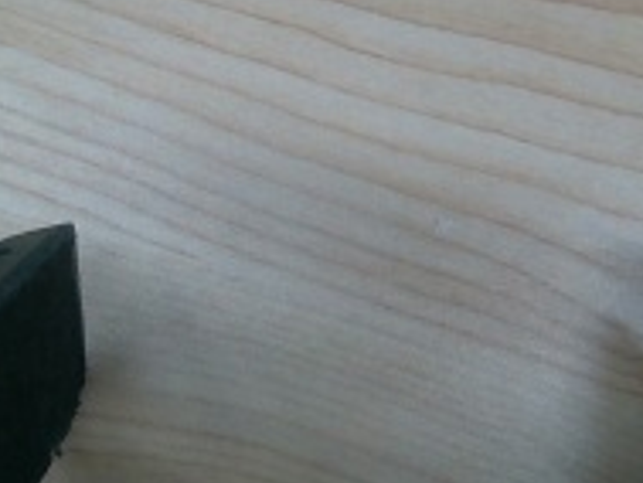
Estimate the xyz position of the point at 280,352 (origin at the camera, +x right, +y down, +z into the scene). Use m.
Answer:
(-0.006, 0.016, 0.104)

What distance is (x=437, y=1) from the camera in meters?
0.135

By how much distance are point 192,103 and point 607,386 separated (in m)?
0.078

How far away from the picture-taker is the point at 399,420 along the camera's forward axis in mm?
100

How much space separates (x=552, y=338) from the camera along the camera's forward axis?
106 millimetres

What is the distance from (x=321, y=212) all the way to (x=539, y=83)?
45 millimetres

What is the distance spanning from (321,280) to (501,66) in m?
0.051

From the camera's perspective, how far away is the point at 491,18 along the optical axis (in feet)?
0.436

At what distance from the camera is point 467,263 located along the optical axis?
11.1 cm

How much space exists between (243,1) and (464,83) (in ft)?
0.140

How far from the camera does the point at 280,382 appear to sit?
0.335 feet

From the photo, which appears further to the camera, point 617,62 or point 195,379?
point 617,62

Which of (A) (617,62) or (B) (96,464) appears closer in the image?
(B) (96,464)

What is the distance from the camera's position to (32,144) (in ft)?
0.391

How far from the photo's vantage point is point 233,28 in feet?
0.430

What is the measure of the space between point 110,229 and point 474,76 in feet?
0.216

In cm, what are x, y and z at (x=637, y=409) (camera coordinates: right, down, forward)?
(4.3, 2.3, 10.1)

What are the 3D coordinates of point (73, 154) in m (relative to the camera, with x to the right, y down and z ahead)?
(-0.040, -0.014, 0.118)

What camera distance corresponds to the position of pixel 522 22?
13.3 centimetres
